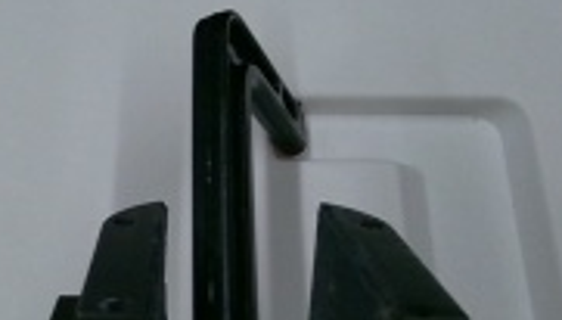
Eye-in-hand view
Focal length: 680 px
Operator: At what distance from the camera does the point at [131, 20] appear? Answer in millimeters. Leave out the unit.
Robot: 174
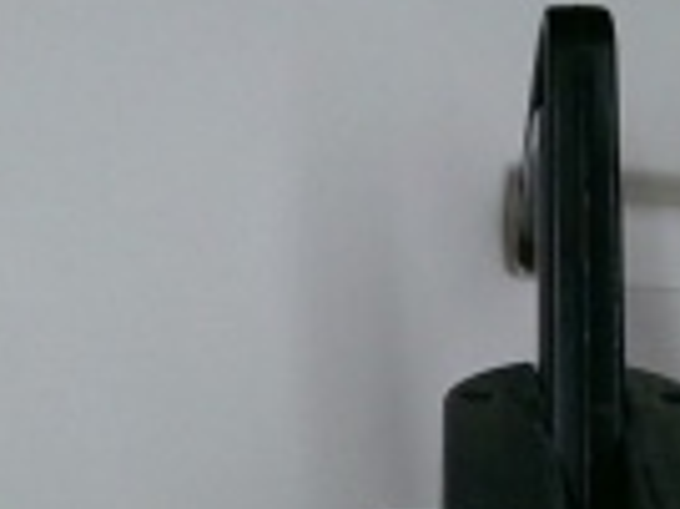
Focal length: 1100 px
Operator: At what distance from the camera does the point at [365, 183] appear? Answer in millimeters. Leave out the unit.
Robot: 171
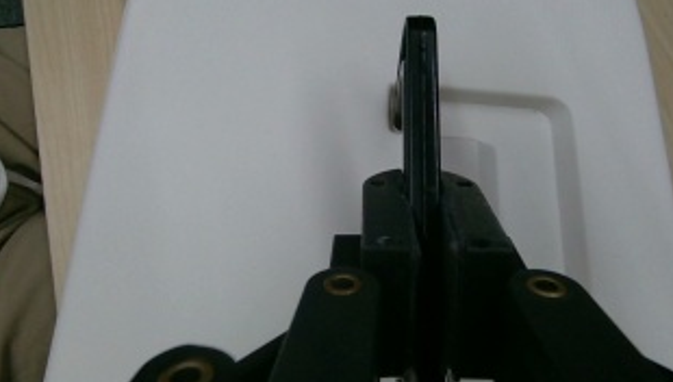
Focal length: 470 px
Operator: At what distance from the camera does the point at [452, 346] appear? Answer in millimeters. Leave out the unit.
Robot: 78
